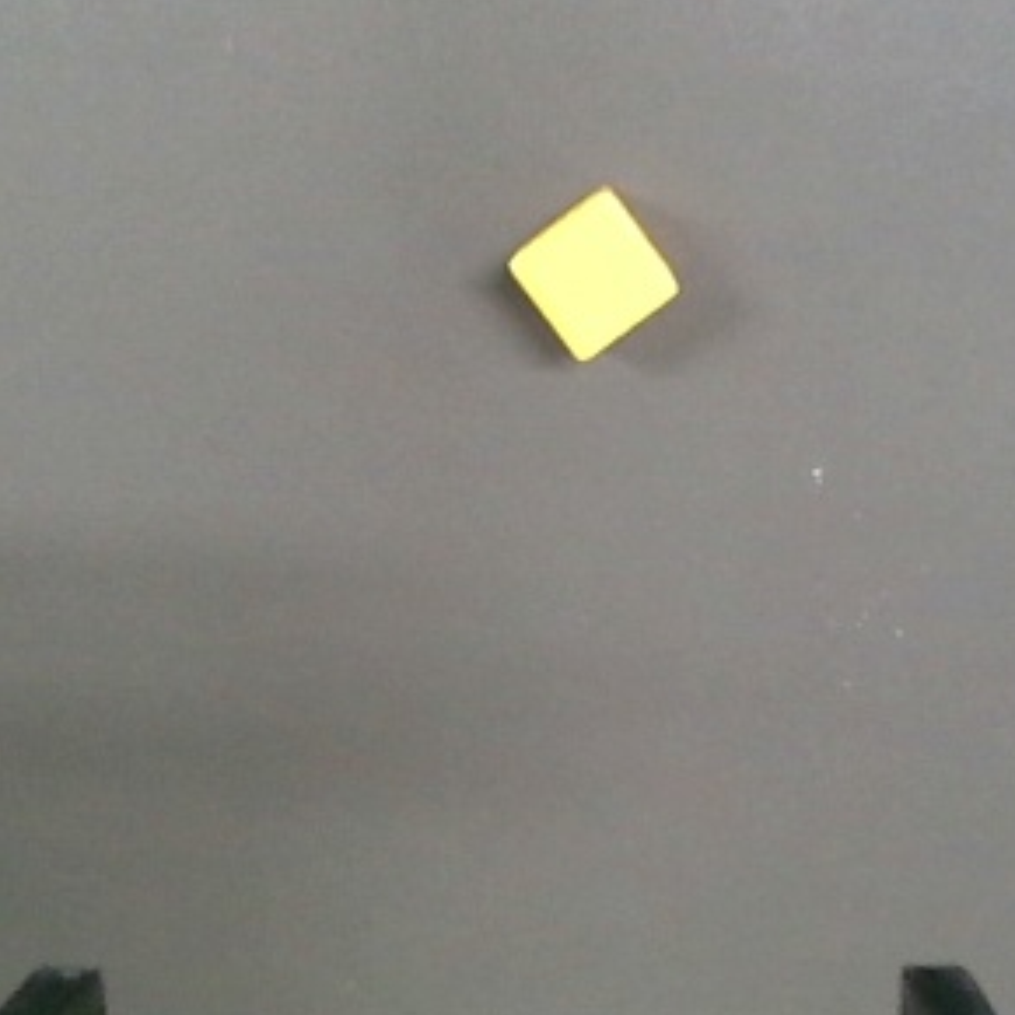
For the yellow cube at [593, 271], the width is 2.0 inches.
